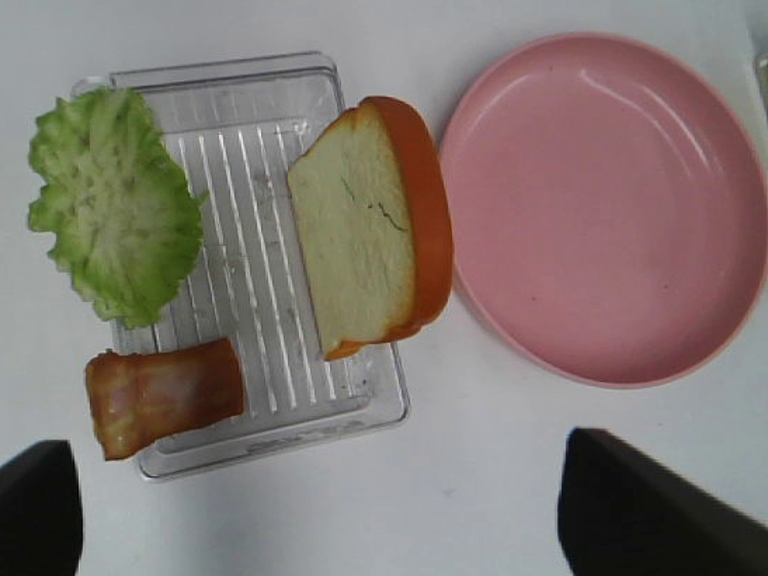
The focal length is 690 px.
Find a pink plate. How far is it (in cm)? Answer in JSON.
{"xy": [604, 177], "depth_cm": 43.3}
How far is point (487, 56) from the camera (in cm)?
44.0
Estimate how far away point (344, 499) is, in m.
0.38
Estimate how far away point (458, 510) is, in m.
0.39
